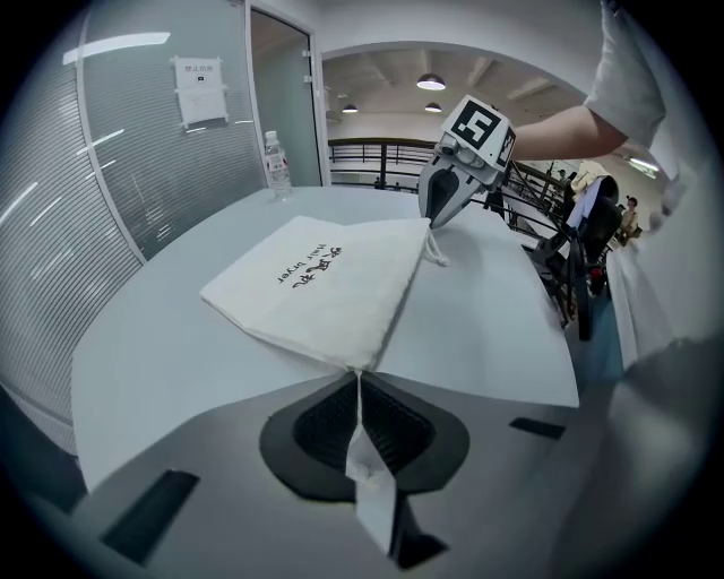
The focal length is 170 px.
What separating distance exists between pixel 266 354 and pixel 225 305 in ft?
0.36

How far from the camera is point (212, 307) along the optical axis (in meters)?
0.20

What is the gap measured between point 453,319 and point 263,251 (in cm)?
32.7

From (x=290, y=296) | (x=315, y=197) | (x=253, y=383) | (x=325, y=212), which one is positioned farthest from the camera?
(x=315, y=197)

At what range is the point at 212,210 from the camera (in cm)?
87.5

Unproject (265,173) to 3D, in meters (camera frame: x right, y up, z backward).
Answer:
(-0.819, 0.987, -1.186)

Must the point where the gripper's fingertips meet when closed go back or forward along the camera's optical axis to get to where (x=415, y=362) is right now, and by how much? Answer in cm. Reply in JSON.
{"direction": "forward", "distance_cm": 4.2}

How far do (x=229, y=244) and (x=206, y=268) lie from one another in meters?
0.08

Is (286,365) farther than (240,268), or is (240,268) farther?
(240,268)

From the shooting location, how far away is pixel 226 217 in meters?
0.47

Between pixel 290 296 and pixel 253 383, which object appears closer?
pixel 253 383

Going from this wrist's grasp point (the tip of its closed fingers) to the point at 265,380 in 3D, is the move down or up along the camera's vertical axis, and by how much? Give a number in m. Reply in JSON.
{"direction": "down", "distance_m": 0.034}

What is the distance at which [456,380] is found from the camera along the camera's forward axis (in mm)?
137

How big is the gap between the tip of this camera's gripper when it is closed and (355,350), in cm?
4.6

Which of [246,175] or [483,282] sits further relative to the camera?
[246,175]

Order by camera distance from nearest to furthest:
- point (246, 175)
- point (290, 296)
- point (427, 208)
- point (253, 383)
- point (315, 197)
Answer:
1. point (253, 383)
2. point (290, 296)
3. point (427, 208)
4. point (315, 197)
5. point (246, 175)

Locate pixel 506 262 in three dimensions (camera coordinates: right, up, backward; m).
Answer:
(0.274, 0.049, -0.264)

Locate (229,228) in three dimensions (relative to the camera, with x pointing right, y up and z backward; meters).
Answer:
(-0.367, 0.166, -0.392)

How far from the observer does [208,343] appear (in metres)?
0.16

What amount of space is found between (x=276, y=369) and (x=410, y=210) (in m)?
0.45

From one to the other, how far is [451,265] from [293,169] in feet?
8.09

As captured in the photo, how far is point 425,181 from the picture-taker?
0.787ft

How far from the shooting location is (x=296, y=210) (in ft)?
1.44

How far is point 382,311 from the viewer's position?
0.605ft

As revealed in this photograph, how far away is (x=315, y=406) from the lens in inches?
2.73

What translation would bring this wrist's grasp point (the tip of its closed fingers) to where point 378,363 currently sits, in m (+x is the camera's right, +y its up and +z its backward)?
(0.008, -0.017, -0.043)

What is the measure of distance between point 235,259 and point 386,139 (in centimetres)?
235.2
